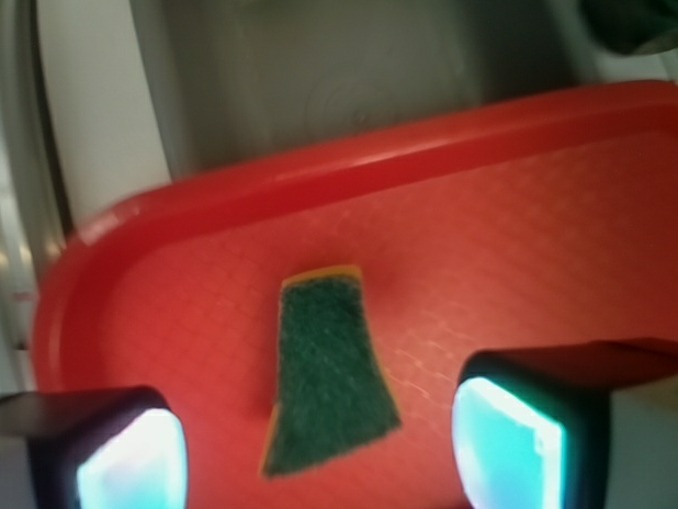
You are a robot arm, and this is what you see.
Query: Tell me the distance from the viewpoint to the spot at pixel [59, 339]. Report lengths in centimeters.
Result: 11.8 cm
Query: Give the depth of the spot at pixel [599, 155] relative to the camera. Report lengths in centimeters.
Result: 13.6 cm
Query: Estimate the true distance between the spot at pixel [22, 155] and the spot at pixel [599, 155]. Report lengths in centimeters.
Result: 23.1 cm
